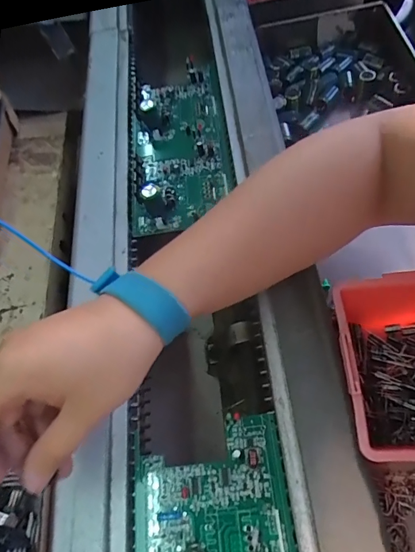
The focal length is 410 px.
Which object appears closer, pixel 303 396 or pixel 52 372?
pixel 52 372

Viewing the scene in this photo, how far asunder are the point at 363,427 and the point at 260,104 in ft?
0.999

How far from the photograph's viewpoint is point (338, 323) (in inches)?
11.02

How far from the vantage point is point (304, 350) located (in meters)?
0.278

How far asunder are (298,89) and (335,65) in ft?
0.195

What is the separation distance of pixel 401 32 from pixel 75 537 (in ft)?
1.720

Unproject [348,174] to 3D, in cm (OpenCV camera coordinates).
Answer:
(10.0, -7.2, 29.1)

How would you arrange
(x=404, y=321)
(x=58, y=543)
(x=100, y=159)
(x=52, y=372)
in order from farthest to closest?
(x=100, y=159), (x=404, y=321), (x=58, y=543), (x=52, y=372)

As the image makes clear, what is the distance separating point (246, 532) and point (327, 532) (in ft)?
0.154

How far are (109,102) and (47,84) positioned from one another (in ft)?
0.992

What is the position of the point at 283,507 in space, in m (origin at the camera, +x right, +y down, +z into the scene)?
(0.045, 0.139, 0.247)

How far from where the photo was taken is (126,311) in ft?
0.695

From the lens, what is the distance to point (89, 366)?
19.8 cm

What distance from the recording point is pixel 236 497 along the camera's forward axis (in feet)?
0.832

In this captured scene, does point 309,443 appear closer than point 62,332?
No

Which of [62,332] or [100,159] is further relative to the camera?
[100,159]

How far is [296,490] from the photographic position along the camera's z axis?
0.804 feet

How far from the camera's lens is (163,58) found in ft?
2.145

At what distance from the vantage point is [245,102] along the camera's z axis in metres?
0.402

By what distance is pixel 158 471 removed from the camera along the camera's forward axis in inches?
10.53

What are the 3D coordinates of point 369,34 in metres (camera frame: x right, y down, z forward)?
(0.183, -0.273, 0.465)

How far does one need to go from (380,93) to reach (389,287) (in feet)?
0.847

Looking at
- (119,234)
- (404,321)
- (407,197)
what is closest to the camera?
(407,197)
